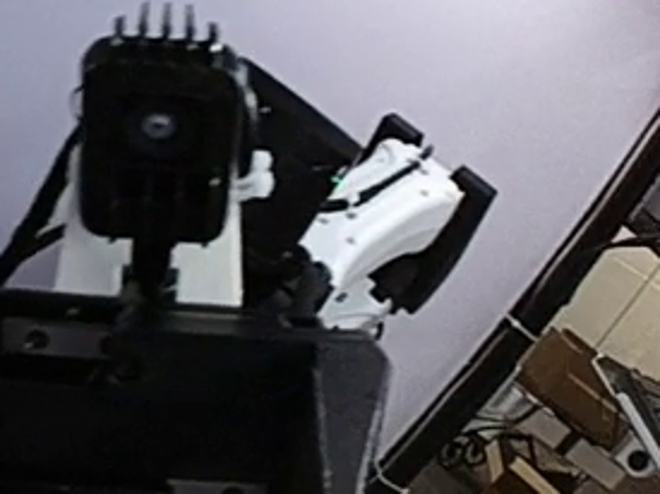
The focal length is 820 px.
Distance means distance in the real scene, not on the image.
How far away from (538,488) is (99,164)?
3.882m

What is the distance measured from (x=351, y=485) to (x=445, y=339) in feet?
2.138

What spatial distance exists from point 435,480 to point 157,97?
4.100 metres

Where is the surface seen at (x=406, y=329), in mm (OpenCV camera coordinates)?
(76, 80, 805)

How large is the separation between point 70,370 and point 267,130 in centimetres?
10.7

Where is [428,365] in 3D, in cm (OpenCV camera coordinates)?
(10.0, 11.8, 81.8)

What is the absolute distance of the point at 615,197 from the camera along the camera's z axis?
782 millimetres

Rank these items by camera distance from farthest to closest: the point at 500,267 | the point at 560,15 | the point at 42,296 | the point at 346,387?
the point at 500,267 → the point at 560,15 → the point at 42,296 → the point at 346,387

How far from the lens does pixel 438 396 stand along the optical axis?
830 millimetres

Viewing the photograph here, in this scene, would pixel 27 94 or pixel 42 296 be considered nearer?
pixel 42 296

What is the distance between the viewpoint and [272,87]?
275 millimetres

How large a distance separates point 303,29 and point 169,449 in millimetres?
552

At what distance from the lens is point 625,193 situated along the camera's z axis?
2.561 ft

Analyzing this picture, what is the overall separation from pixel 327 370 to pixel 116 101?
80 mm

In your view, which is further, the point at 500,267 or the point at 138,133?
the point at 500,267

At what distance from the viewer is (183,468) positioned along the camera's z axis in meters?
0.217

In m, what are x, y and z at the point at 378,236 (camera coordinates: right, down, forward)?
(0.026, -0.006, 0.446)

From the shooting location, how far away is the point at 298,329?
0.711 feet

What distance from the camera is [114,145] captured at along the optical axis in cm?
17.9

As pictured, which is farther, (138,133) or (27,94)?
(27,94)

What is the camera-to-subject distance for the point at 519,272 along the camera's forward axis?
0.800 metres

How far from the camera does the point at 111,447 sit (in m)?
0.212

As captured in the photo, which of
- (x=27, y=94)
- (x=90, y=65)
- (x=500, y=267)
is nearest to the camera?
(x=90, y=65)
